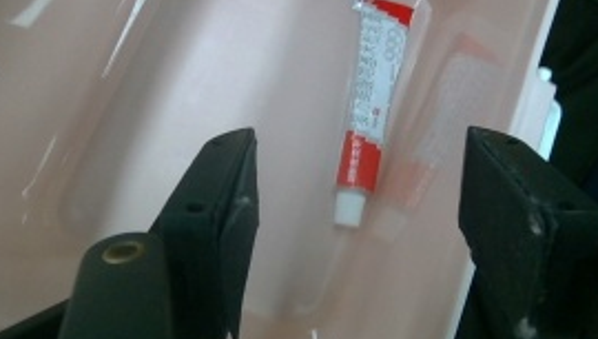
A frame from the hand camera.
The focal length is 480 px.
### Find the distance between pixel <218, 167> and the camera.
Roughly 88mm from the viewpoint.

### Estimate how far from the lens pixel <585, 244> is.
I'd say 70mm.

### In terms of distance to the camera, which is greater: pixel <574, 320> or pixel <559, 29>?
That's pixel <559, 29>.

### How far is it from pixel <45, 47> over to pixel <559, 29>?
352mm or so.

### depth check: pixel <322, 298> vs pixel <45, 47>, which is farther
Pixel <322, 298>, I'd say.

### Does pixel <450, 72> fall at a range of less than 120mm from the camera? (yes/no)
No

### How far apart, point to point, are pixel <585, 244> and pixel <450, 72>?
That's roughly 164mm.

